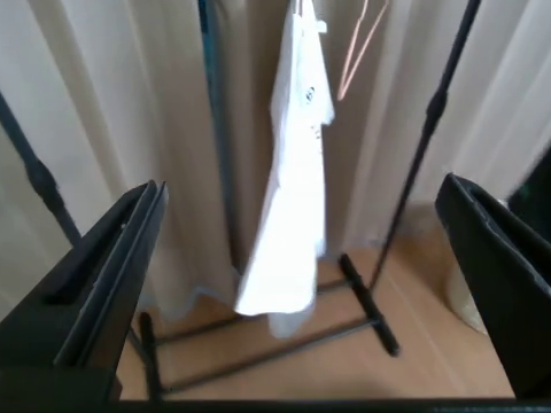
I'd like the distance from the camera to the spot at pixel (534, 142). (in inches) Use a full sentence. The spot at pixel (534, 142) sits 54.3 in from the camera.
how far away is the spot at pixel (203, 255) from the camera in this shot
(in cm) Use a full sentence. The spot at pixel (203, 255) appears at a camera distance of 118.0 cm.
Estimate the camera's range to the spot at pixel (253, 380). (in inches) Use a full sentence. The spot at pixel (253, 380) sits 46.5 in from the camera.
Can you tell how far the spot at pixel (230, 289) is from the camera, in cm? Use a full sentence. The distance between the lens and the spot at pixel (230, 289) is 131.9 cm.
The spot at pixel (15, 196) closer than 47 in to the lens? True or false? True.
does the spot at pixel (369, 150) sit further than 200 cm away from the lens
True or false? False.
